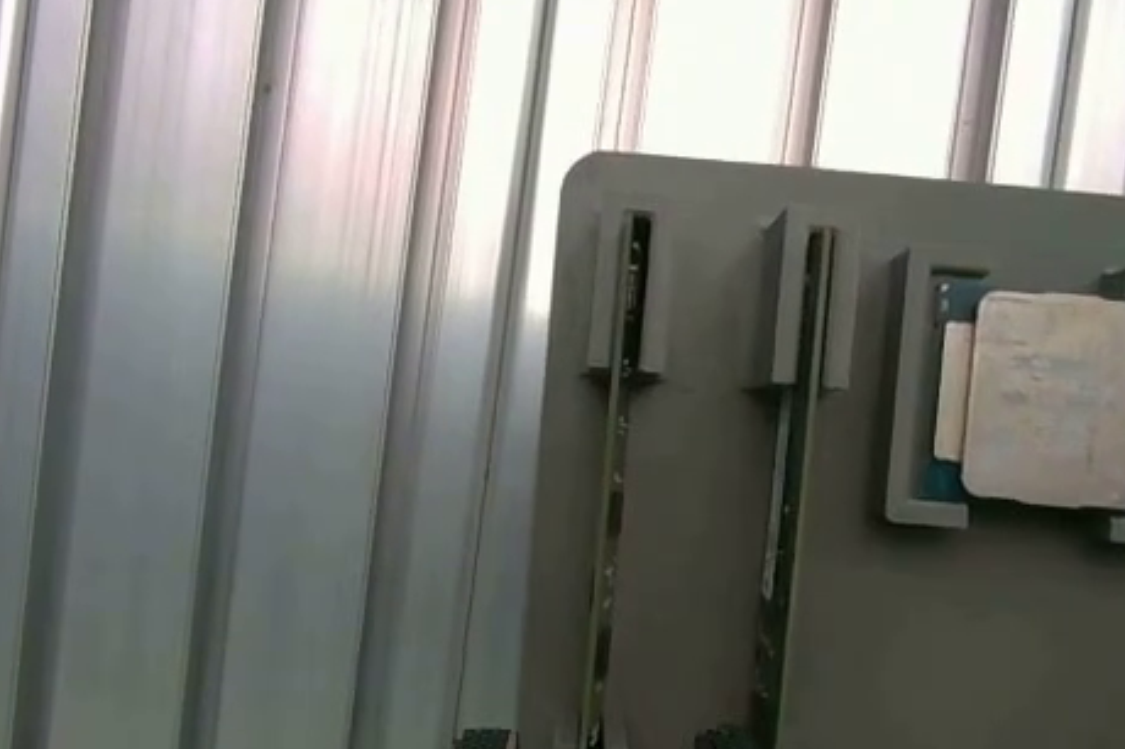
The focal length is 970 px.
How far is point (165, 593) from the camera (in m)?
0.223
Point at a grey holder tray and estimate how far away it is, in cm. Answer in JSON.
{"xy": [952, 676], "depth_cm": 21.0}
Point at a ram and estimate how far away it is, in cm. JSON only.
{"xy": [610, 507], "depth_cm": 19.7}
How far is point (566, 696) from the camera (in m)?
0.210
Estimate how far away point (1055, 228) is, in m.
0.208
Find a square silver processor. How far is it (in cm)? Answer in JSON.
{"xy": [1057, 397], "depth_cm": 19.6}
